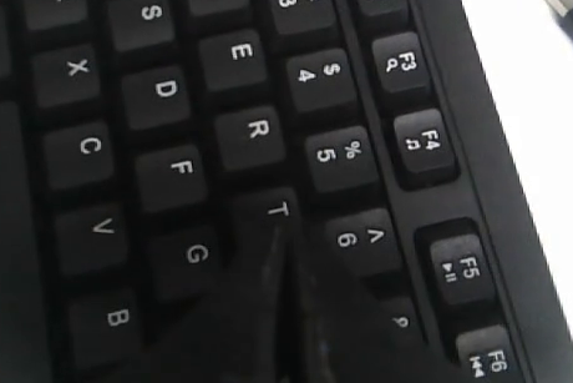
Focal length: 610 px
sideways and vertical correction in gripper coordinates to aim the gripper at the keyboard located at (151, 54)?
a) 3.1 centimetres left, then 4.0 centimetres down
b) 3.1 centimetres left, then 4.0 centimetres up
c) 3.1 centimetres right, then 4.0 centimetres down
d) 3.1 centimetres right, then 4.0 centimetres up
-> b) 3.1 centimetres left, then 4.0 centimetres up
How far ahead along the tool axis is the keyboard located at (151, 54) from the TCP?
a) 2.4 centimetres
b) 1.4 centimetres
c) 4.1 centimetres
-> c) 4.1 centimetres
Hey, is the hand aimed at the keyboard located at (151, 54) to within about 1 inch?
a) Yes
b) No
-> b) No
